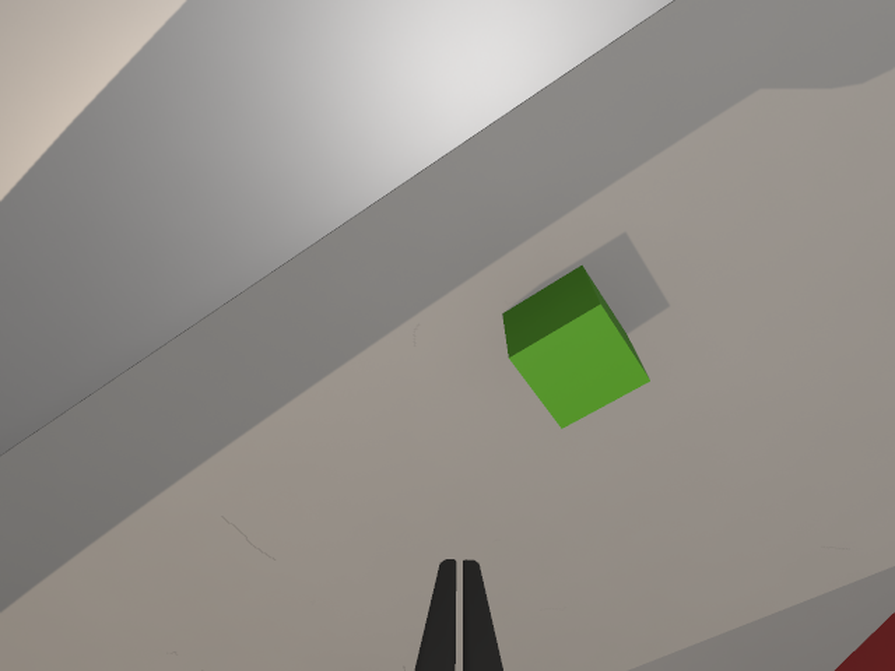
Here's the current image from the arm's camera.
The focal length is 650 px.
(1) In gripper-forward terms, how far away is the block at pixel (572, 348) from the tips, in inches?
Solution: 3.8 in
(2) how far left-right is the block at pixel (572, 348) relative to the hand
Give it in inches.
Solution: Right 1.3 in
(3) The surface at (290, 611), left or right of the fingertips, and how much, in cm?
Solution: Left 7.4 cm
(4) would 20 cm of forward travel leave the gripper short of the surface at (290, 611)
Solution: No
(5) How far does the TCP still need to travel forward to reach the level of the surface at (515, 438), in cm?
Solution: 12.9 cm
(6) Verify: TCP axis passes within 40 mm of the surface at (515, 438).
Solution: No
